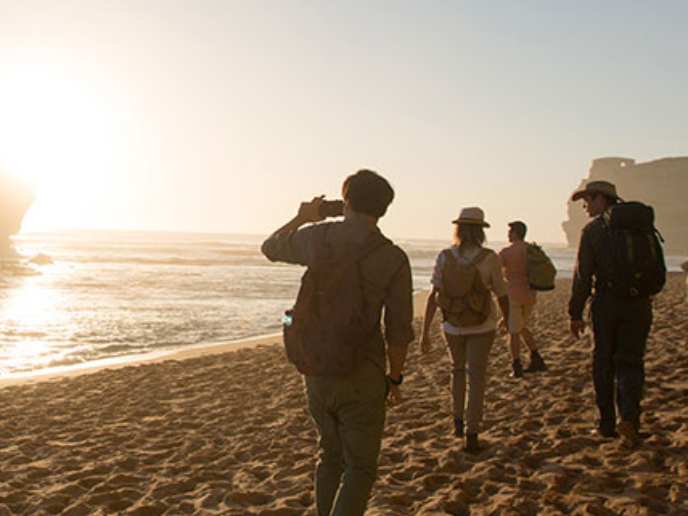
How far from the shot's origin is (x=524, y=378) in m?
10.7

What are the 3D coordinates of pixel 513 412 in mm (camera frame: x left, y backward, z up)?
(-1491, -8701, -1473)

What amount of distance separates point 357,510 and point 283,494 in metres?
1.98

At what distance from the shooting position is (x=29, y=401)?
9673mm

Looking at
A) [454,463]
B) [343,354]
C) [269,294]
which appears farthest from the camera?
[269,294]

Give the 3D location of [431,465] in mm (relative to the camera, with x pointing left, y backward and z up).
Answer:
(-567, -6745, -1592)

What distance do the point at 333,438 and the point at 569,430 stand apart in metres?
4.09

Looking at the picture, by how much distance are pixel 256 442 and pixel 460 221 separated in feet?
9.06

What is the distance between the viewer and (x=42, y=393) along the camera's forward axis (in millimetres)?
10277

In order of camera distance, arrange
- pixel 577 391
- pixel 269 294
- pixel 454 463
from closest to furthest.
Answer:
pixel 454 463
pixel 577 391
pixel 269 294

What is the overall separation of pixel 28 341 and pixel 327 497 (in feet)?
45.0

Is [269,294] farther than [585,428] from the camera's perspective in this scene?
Yes

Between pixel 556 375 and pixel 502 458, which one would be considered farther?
pixel 556 375

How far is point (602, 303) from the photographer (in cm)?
744

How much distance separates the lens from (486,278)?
7143 millimetres

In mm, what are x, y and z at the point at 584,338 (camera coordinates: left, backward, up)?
(-3608, -14756, -1228)

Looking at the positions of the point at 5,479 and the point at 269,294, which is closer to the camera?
the point at 5,479

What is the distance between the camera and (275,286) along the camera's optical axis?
3752 centimetres

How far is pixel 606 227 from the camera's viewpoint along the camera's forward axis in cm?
744

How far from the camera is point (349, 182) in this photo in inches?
170

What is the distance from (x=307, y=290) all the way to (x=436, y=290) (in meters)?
3.23

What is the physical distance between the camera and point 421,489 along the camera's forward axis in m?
6.13

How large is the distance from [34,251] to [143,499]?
73860 mm
